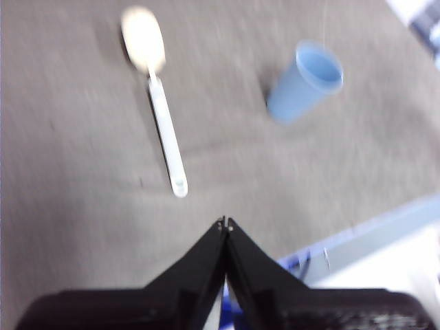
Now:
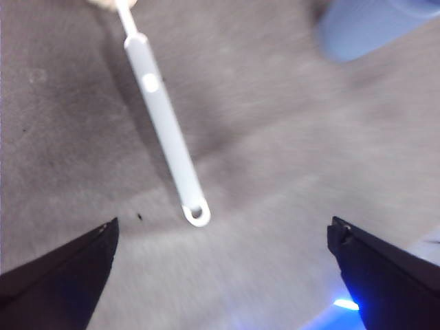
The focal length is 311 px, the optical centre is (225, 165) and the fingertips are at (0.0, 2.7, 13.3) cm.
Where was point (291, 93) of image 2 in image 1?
[247, 132]
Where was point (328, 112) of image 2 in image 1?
[270, 146]
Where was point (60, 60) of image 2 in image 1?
[107, 91]
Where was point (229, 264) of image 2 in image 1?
[197, 222]
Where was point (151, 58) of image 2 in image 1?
[165, 97]
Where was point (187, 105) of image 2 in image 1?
[181, 127]
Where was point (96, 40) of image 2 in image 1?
[131, 85]
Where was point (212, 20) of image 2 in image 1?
[202, 85]
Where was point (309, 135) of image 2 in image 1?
[257, 157]
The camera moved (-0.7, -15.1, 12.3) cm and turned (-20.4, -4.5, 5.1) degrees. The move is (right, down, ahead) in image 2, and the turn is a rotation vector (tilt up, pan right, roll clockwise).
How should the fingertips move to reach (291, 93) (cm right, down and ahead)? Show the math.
Match in image 1: (247, 132)
Lens distortion: small
Without the rotation = (247, 132) rotated by (20.4, 4.5, -5.1) degrees = (267, 6)
Disparity in y = 6 − 93 = -87 px
Pixels from centre = 6 − 165 = -159 px
Depth = (focal length × move down − pixels from centre × move ahead) / disparity = (311 × (-15.1) − (-159) × 12.3) / (-87) = (-4696.1 − (-1955.7)) / (-87) = -2740.4 / (-87) = 31.5 cm
Right of the camera = (x − centre x) × depth / focal length = (291 − 225) × 31.5 / 311 = 6.7 cm
Down from the camera = (y − centre y) × depth / focal length = (93 − 165) × 31.5 / 311 = -7.3 cm
Offset = (right, down, depth) − fingertips = (6.7, -7.3, 31.5) − (0.0, 2.7, 13.3) = (6.7, -10.0, 18.2) cm
If I closed now, would that point be between the fingertips? no
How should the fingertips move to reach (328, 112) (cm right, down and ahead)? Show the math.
Match in image 1: (270, 146)
Lens distortion: small
Without the rotation = (270, 146) rotated by (20.4, 4.5, -5.1) degrees = (294, 20)
Disparity in y = 20 − 112 = -92 px
Pixels from centre = 20 − 165 = -145 px
Depth = (focal length × move down − pixels from centre × move ahead) / disparity = (311 × (-15.1) − (-145) × 12.3) / (-92) = (-4696.1 − (-1783.5)) / (-92) = -2912.6 / (-92) = 31.7 cm
Right of the camera = (x − centre x) × depth / focal length = (328 − 225) × 31.7 / 311 = 10.5 cm
Down from the camera = (y − centre y) × depth / focal length = (112 − 165) × 31.7 / 311 = -5.4 cm
Offset = (right, down, depth) − fingertips = (10.5, -5.4, 31.7) − (0.0, 2.7, 13.3) = (10.5, -8.1, 18.4) cm
If I closed now, would that point be between the fingertips? no
